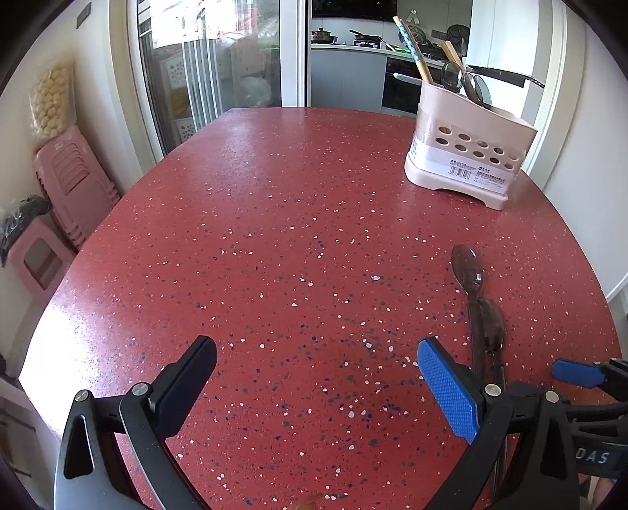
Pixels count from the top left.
Depth order question: does pixel column 448, row 282 come after pixel column 277, row 456 going away from the camera?
A) Yes
B) No
A
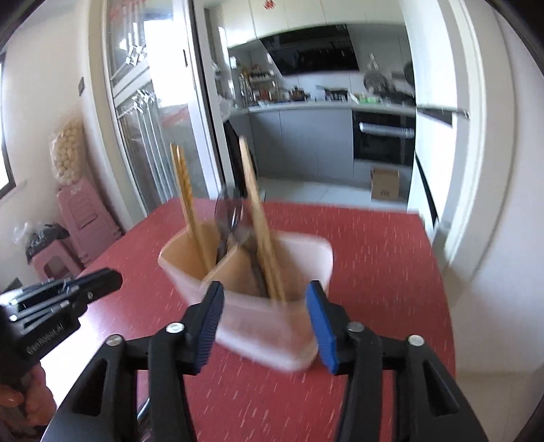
Depth order question: does pixel column 280, row 169 come after pixel column 262, row 379 going away from the camera?
A) No
B) Yes
B
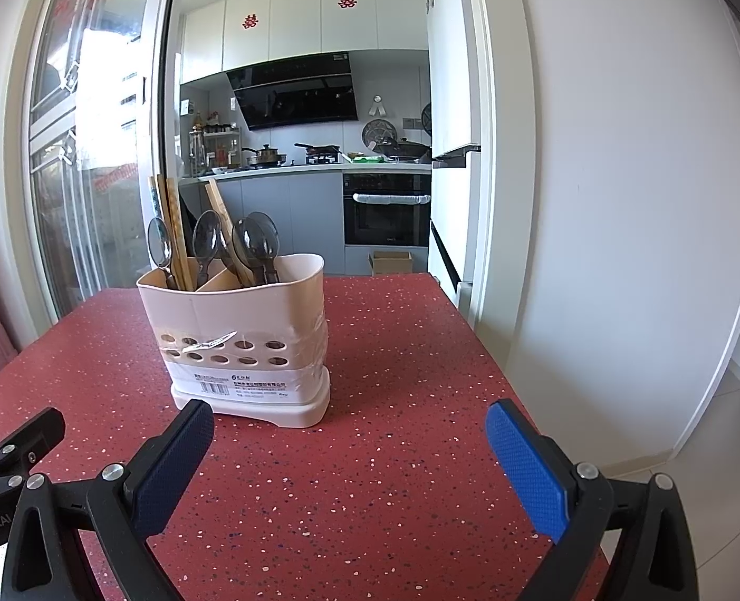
Depth order question: does pixel column 141, row 309 come after pixel column 526, row 485 going away from the camera?
A) Yes
B) No
A
